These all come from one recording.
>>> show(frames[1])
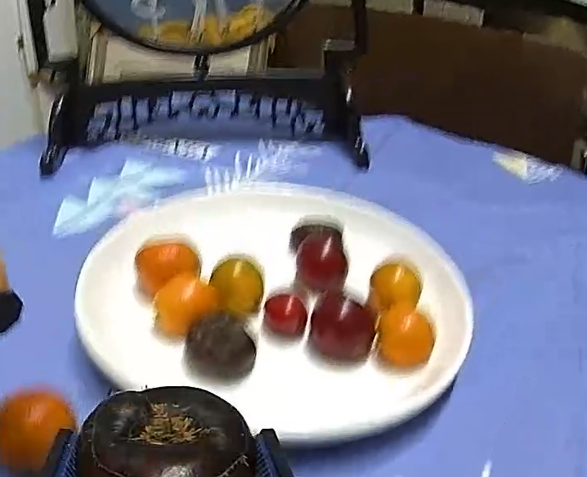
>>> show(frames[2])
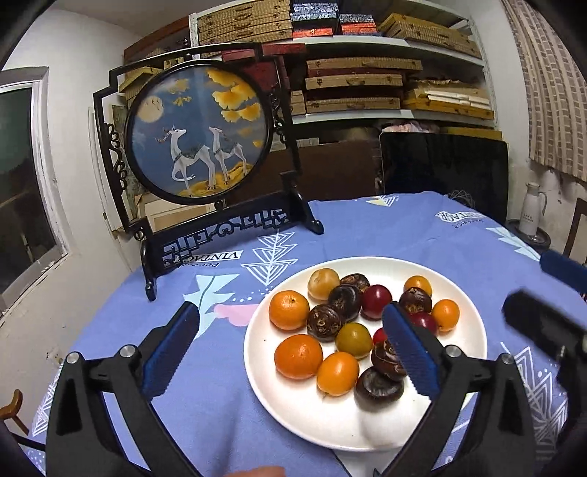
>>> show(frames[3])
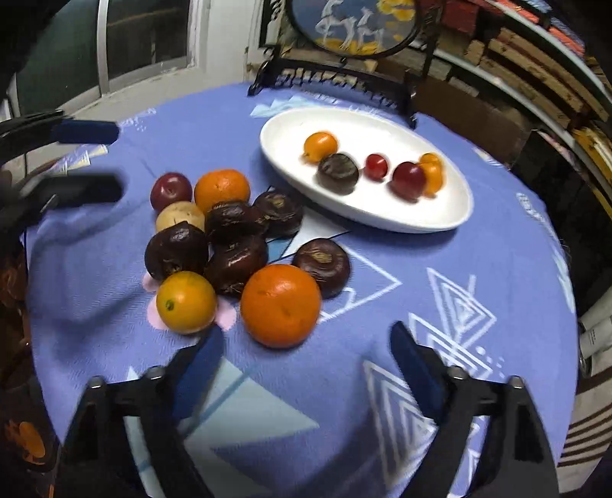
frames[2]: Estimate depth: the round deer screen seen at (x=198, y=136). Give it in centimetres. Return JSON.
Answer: {"answer_cm": 37.5}
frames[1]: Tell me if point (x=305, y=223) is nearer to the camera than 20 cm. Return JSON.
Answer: {"answer": false}
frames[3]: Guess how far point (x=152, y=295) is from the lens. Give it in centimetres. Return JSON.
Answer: {"answer_cm": 13.5}
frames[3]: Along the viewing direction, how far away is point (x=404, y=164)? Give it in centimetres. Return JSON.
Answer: {"answer_cm": 21.3}
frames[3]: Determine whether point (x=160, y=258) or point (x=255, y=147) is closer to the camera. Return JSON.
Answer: {"answer": "point (x=160, y=258)"}
